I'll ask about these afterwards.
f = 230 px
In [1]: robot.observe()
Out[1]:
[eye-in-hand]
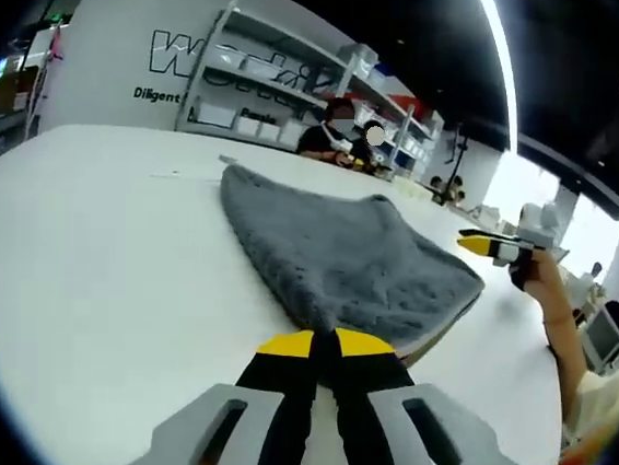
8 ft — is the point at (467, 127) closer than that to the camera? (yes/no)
no

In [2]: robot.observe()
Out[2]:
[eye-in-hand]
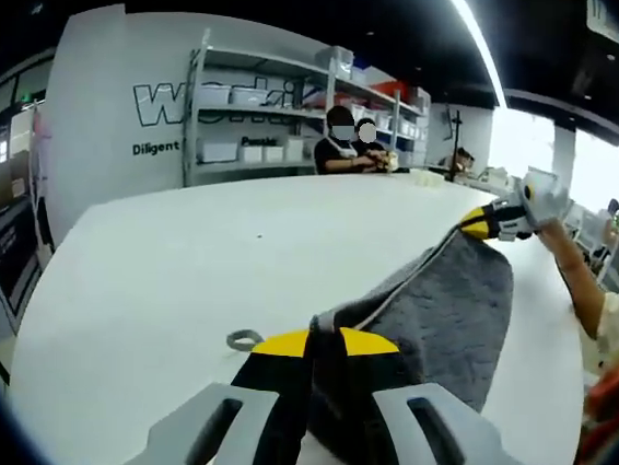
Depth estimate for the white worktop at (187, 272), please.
Somewhere near 1.0 ft.

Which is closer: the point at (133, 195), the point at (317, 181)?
the point at (317, 181)

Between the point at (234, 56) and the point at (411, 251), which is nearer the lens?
The point at (411, 251) is closer to the camera.

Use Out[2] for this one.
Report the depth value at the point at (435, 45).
Roughly 7.6 ft.

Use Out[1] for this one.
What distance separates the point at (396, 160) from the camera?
I'd say 14.2 ft.

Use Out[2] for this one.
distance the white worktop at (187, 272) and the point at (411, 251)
It's about 1.3 ft.

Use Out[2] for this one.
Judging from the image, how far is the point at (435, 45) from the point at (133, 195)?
15.0 ft

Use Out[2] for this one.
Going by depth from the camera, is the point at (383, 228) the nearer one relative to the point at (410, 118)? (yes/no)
yes

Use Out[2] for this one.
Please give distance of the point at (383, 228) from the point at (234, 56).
Straight line: 7.3 ft.

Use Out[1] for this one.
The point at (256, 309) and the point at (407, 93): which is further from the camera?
I'd go with the point at (407, 93).

